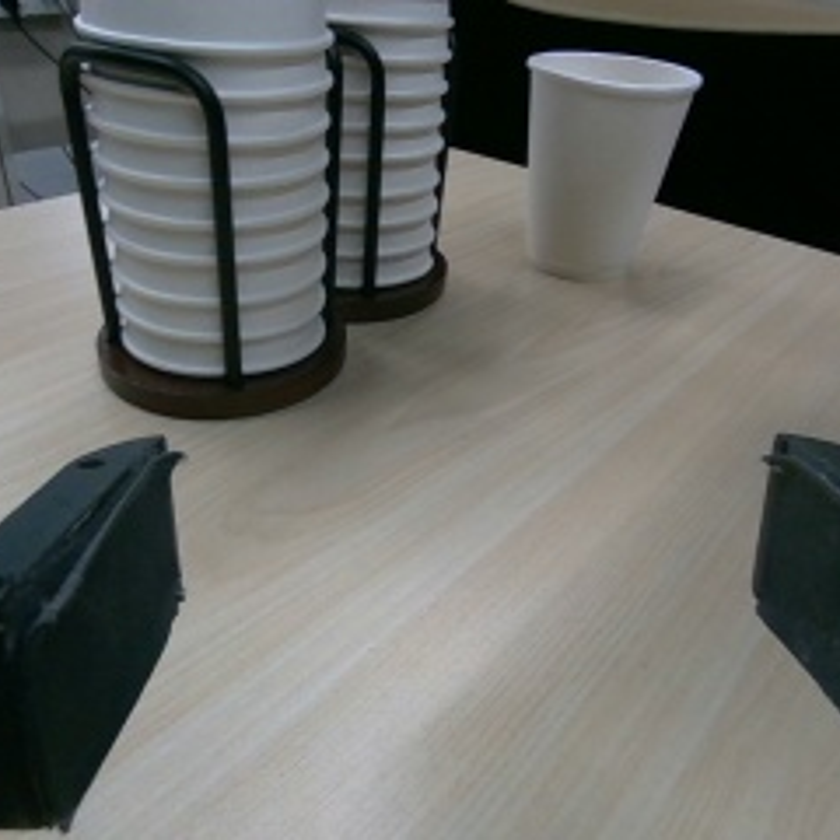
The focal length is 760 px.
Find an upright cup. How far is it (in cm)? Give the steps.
Position in the image: (603, 159)
Endpoints: (616, 54), (616, 278)
Apparent size = 278 - 54 = 224 px
True size ≈ 11.8 cm
Distance from the camera = focal length · true size / apparent size = 760 · 11.8 / 224 = 40.0 cm
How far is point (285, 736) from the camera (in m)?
0.19
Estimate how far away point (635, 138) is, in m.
0.37
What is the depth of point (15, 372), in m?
0.32
